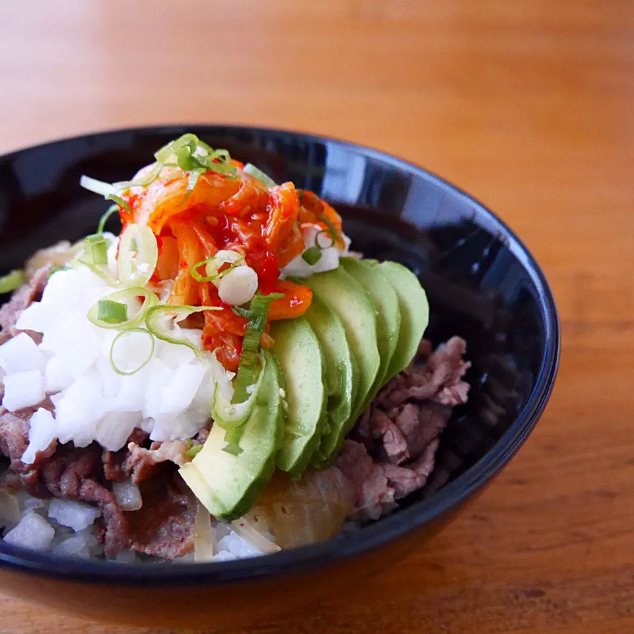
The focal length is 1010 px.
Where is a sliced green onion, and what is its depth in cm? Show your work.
Position in the image: (252, 344)
Opposite edges: (238, 402), (264, 295)
Span in pixels = sqrt((264 - 238)^2 + (402 - 295)^2) = 110 px
Real span ≈ 3.1 cm
Distance from the camera = focal length * real span / span in pixels = 1010 * 3.1 / 110 = 28.5 cm
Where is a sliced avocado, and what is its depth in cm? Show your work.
Position in the image: (246, 467)
Opposite edges: (209, 512), (278, 368)
Span in pixels = sqrt((278 - 209)^2 + (512 - 368)^2) = 160 px
Real span ≈ 4.3 cm
Distance from the camera = focal length * real span / span in pixels = 1010 * 4.3 / 160 = 27.1 cm
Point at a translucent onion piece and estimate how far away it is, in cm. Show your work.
Position in the image: (305, 506)
Opposite edges: (249, 514), (351, 493)
Span in pixels = sqrt((351 - 249)^2 + (514 - 493)^2) = 104 px
Real span ≈ 2.9 cm
Distance from the camera = focal length * real span / span in pixels = 1010 * 2.9 / 104 = 28.2 cm
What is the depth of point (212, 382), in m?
0.287
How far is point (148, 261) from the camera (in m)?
0.297
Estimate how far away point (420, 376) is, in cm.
32.5
